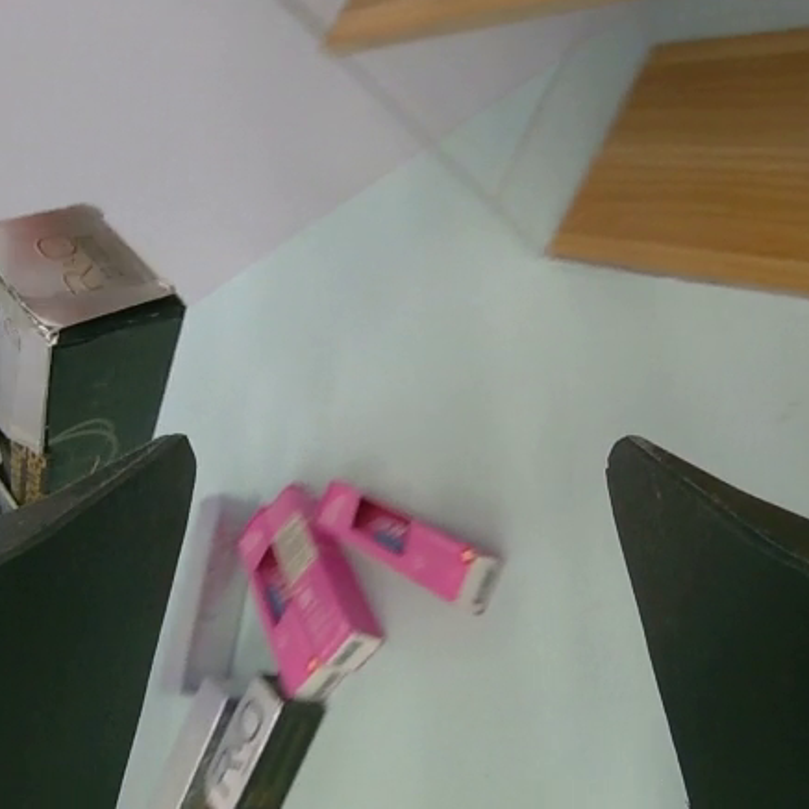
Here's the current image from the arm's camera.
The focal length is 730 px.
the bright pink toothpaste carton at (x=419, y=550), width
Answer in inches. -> around 1.5 inches
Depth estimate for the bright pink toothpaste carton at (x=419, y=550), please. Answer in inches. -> around 19.1 inches
